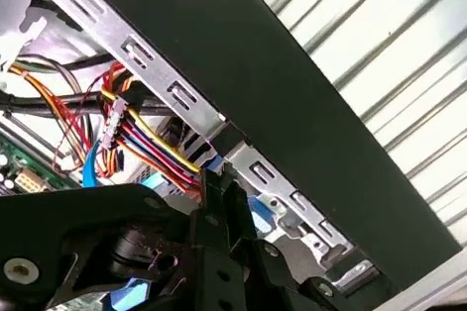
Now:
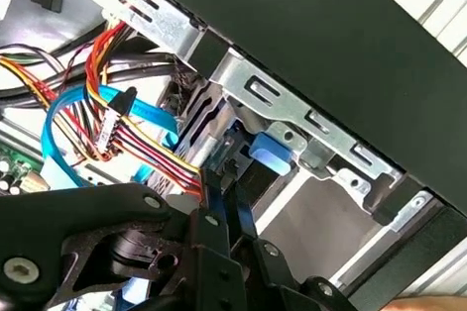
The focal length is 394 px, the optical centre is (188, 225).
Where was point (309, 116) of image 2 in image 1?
[293, 195]
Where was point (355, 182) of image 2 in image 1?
[317, 244]
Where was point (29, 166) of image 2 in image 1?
[25, 163]
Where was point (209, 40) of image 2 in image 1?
[230, 130]
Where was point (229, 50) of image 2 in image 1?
[243, 139]
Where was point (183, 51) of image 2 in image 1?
[208, 135]
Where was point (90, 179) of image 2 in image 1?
[82, 183]
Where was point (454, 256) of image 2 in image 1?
hidden
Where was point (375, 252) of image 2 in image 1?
hidden
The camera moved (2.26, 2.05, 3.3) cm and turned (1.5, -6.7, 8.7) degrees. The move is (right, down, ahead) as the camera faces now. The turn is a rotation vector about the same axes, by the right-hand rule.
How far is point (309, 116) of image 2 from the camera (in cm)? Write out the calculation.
Same point in image 1: (293, 195)
Lens distortion: small
With the camera's turn undone = (293, 195) rotated by (-1.5, 6.7, -8.7) degrees = (338, 185)
Disparity in y = 185 − 116 = 69 px
Pixels from centre = 185 − 225 = -40 px
Depth = (focal length × move down − pixels from centre × move ahead) / disparity = (394 × 2.05 − (-40) × 3.3) / 69 = (807.7 − (-132)) / 69 = 939.7 / 69 = 13.6 cm
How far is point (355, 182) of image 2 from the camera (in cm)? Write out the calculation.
Same point in image 1: (317, 244)
Lens distortion: small
With the camera's turn undone = (317, 244) rotated by (-1.5, 6.7, -8.7) degrees = (373, 231)
Disparity in y = 231 − 182 = 49 px
Pixels from centre = 231 − 225 = 6 px
Depth = (focal length × move down − pixels from centre × move ahead) / disparity = (394 × 2.05 − 6 × 3.3) / 49 = (807.7 − 19.8) / 49 = 787.9 / 49 = 16.1 cm
